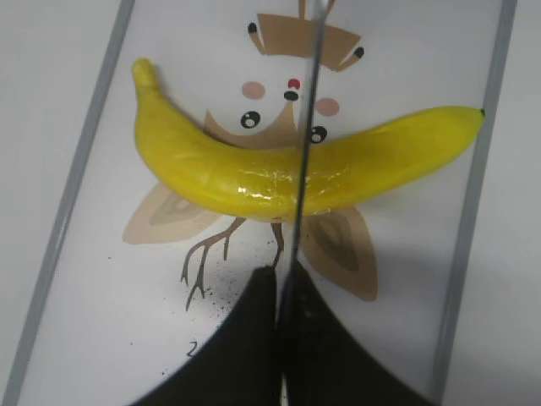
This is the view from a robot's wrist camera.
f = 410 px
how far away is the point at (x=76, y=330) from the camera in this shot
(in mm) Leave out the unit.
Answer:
226
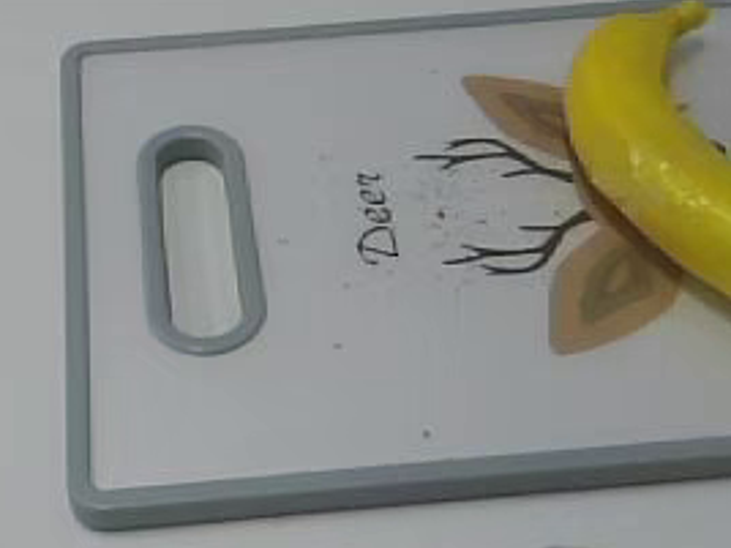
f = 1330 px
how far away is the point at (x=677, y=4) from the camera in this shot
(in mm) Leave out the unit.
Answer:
547
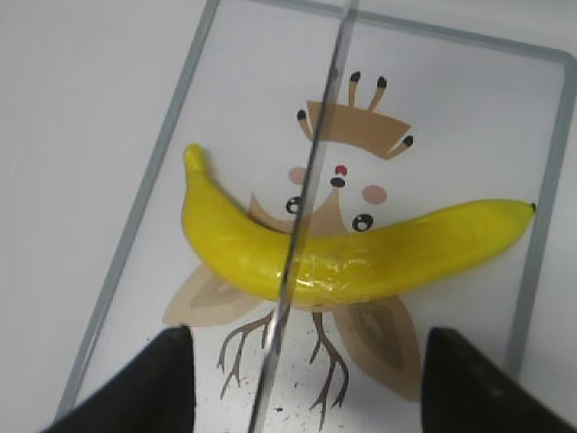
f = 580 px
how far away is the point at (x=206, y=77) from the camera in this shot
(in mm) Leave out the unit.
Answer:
354
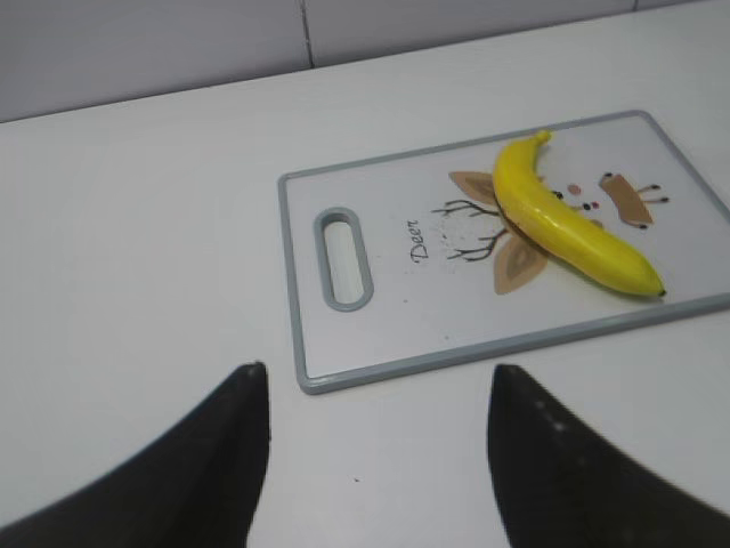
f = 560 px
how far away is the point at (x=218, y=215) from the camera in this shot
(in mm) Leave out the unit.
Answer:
521
